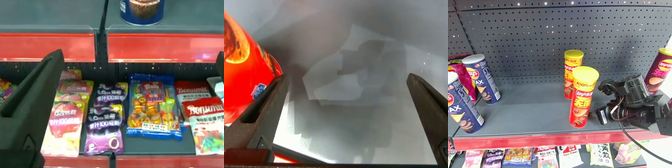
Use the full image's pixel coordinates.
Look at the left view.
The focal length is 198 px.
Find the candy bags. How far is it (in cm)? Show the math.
Pixel: (154, 104)
Edge pixels: (130, 105), (177, 107)
Size in pixels = √((177 - 130)² + (107 - 105)²) = 47 px
Physical size ≈ 14.9 cm
Distance = focal length · physical size / size in pixels = 198 · 14.9 / 47 = 62.8 cm
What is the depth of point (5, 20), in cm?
28.1
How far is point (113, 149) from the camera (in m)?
0.543
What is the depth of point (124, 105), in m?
0.645
